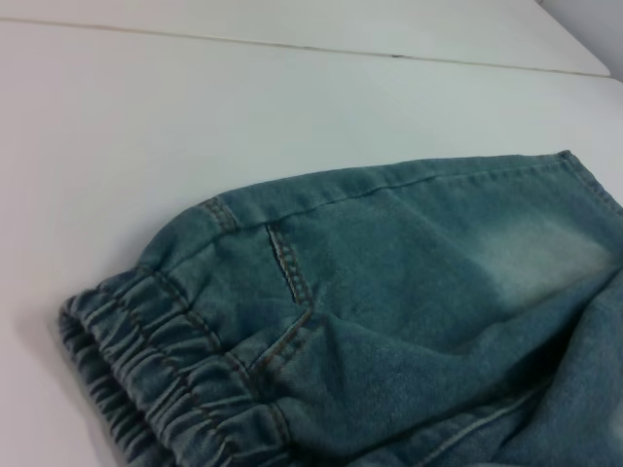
Prompt: For the point at column 542, row 203 and the point at column 97, row 331, how much farther from the camera is the first? Round it.
Response: 23 centimetres

Prompt: Please report the distance between the lens and the point at column 421, row 203. Round it.
Response: 37 centimetres

Prompt: Where along the depth axis is the point at column 38, row 49, counting from the camera? Round it.
Response: 34 centimetres

Prompt: What is the distance between the point at column 97, row 331 and the point at column 122, row 161, measured point to point? Round it.
Response: 12 centimetres

Prompt: Which object, the point at column 122, row 161 or the point at column 313, row 373, has more distance to the camera?
Response: the point at column 122, row 161

Prompt: Straight-line distance, the point at column 38, row 49 to the point at column 311, row 216? Round it.
Response: 18 centimetres

